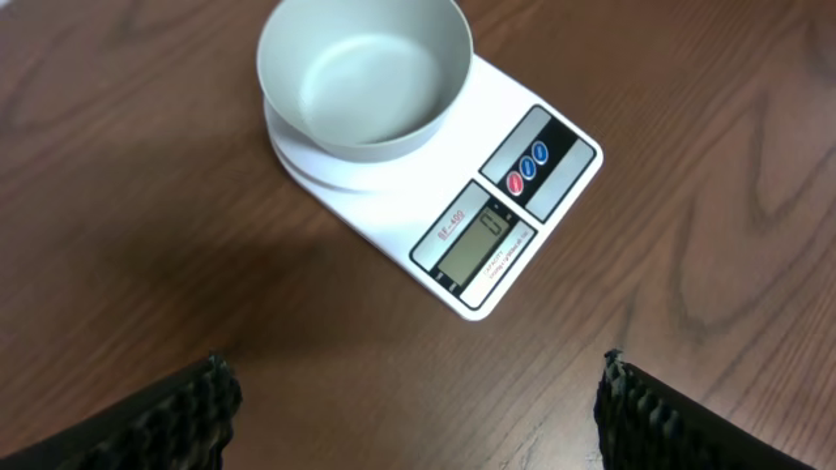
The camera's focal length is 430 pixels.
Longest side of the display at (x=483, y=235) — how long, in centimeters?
5.0 centimeters
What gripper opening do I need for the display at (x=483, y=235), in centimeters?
2.0 centimeters
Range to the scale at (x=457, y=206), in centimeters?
27.3 centimeters
